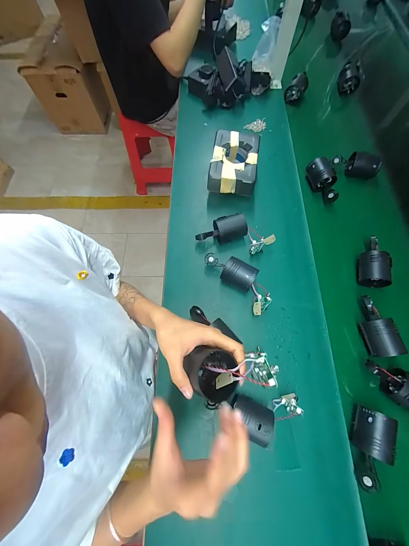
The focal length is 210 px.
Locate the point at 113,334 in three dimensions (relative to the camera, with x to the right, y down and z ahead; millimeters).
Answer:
(-123, 83, 283)

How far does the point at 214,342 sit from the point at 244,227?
0.303 metres

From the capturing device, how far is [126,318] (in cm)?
32.9

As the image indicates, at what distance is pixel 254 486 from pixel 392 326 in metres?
0.376

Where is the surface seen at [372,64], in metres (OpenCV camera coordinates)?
(0.932, -1.152, 1.157)

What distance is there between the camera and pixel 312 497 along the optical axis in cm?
33.4

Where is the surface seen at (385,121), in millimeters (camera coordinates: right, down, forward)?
(1023, -855, 1182)

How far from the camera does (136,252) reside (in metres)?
1.328

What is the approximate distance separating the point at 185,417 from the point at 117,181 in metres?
1.643

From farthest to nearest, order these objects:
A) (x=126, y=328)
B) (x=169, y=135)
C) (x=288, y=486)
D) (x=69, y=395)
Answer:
(x=169, y=135) → (x=288, y=486) → (x=126, y=328) → (x=69, y=395)

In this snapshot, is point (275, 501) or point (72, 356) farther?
point (275, 501)

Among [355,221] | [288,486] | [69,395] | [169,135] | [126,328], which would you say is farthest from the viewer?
[169,135]

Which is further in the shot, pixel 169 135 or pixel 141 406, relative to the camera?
pixel 169 135

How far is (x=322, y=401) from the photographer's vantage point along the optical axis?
1.279 feet

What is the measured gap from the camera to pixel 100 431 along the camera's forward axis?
0.775ft

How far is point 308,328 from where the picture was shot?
43.1cm

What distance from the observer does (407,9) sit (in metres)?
1.001

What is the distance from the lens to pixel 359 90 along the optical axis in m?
1.289

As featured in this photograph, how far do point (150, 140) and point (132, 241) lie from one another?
2.890 feet

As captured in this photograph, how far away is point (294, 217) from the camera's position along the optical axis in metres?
0.538

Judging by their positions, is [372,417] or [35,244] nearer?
[35,244]

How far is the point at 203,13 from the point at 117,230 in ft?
4.251

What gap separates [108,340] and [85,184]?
6.057 feet
